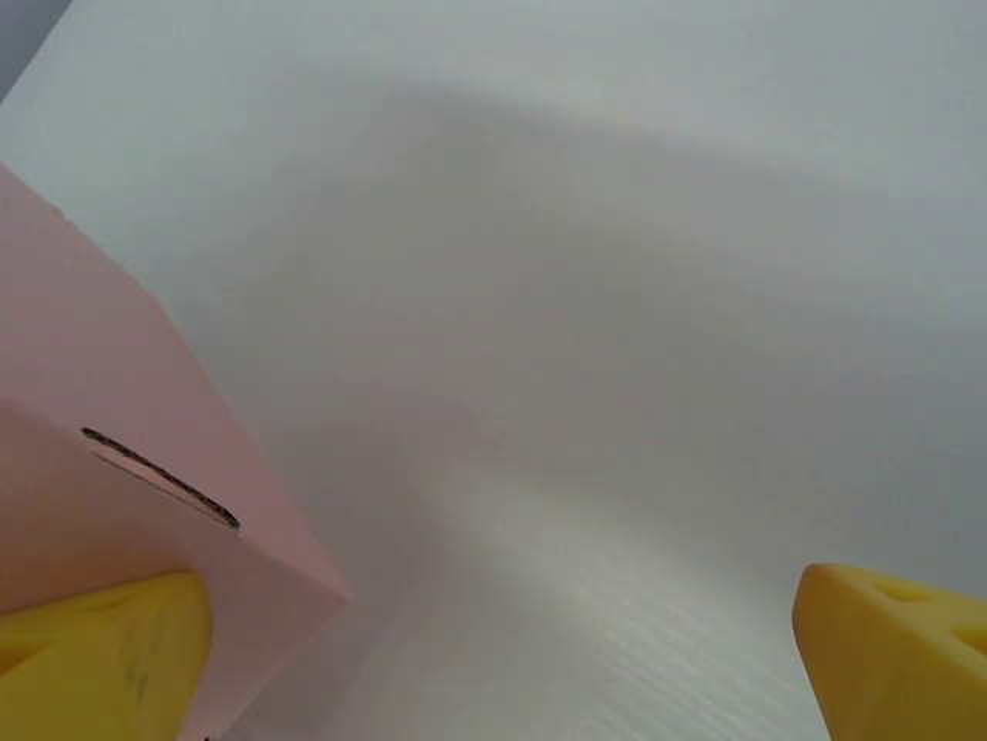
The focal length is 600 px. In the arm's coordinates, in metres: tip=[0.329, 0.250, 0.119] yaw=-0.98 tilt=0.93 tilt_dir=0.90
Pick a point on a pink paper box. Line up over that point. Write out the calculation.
Pink paper box: at (134, 477)
Going straight down, the gripper lands at: (630, 615)
Offset right in the image ≈ -0.037 m
Offset up in the image ≈ 0.014 m
Image right, in the arm's axes = (cos(yaw), sin(yaw)) = (cos(-0.98), sin(-0.98)) = (0.557, -0.830)
Image up, in the arm's axes = (-sin(yaw), cos(yaw)) = (0.830, 0.557)
Move = offset right * image right + offset up * image up = -0.037 * (0.557, -0.830) + 0.014 * (0.830, 0.557) = (-0.009, 0.039) m
Target = tip + move = (0.329, 0.250) + (-0.009, 0.039) = (0.320, 0.289) m
Length of the move = sqrt((-0.009)^2 + 0.039^2) = 0.040 m
Lined up before the move (within 0.02 m)? 0.040 >= 0.02, so no
